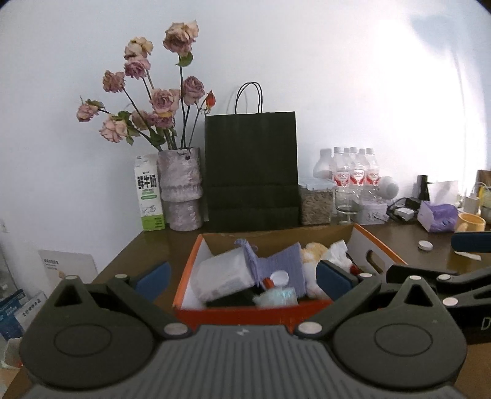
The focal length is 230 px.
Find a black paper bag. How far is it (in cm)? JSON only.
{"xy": [252, 165], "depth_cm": 61.7}
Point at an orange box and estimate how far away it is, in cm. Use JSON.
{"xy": [190, 270], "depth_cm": 32.5}
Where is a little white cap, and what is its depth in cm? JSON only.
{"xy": [425, 245], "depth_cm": 43.7}
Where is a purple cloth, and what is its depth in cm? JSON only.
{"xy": [285, 261], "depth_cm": 37.1}
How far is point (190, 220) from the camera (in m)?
0.670
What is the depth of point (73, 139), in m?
0.701
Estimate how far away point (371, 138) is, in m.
0.692
